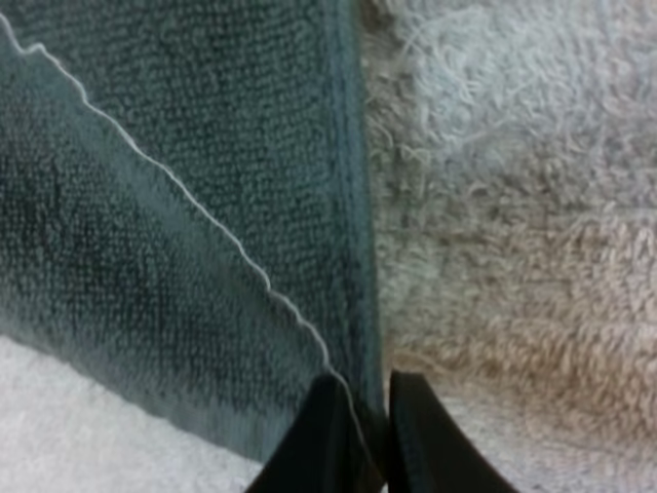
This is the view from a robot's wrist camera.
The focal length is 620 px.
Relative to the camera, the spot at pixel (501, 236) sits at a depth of 122 mm.
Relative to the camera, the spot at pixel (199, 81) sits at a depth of 122 mm.
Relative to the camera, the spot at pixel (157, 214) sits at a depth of 140 mm.
